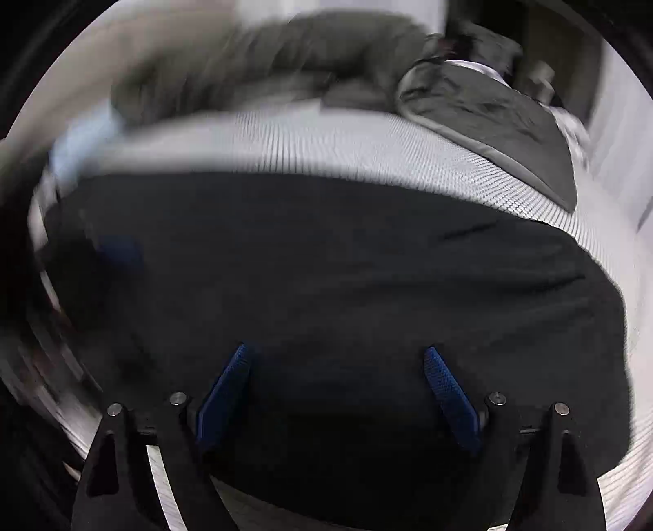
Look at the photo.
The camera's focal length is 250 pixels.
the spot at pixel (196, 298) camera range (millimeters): 136
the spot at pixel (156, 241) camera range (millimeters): 172
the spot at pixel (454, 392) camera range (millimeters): 78
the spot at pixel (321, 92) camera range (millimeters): 540
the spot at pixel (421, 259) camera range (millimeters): 164
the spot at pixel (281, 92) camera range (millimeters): 546
